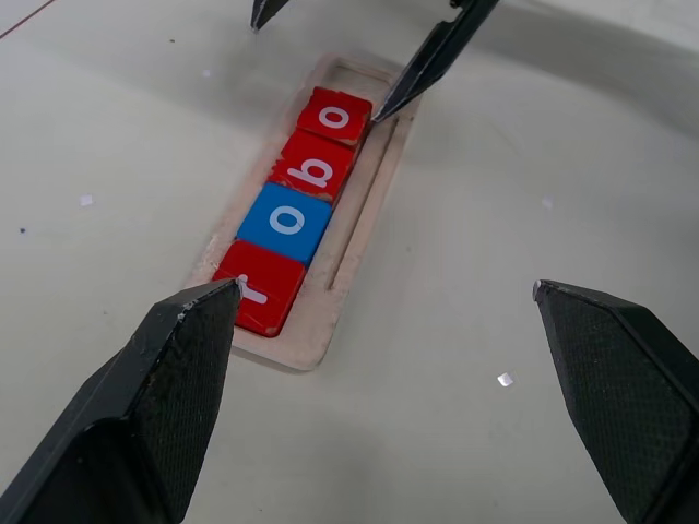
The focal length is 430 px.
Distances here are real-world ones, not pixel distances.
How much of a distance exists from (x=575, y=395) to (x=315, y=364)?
0.096 m

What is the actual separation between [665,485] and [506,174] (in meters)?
0.177

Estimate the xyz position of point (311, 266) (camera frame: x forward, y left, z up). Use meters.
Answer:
(0.176, 0.015, -0.001)

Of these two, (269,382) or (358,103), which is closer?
(269,382)

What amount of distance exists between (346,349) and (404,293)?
0.114ft

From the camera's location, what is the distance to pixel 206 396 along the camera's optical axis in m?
0.080

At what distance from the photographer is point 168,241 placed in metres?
0.179

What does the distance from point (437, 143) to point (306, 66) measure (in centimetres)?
8.4

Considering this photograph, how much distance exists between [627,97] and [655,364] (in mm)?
256

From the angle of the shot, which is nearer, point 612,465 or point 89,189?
point 612,465

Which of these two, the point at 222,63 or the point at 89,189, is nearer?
the point at 89,189

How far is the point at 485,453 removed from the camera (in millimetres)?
153

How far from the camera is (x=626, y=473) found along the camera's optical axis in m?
0.068

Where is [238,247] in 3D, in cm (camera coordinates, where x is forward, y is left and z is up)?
(17.0, 4.4, 0.7)

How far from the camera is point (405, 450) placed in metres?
0.151

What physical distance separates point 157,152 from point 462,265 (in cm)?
14.9

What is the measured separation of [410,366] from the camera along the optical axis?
0.166 metres

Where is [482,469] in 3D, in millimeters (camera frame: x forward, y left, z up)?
(150, -46, -72)

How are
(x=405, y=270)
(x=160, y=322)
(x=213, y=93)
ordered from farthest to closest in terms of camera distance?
(x=213, y=93), (x=405, y=270), (x=160, y=322)

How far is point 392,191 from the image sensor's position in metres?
0.203

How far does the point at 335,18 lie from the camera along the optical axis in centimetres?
25.2

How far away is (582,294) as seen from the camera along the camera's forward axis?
0.280 feet

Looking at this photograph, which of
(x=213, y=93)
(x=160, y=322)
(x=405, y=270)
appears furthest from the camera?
(x=213, y=93)
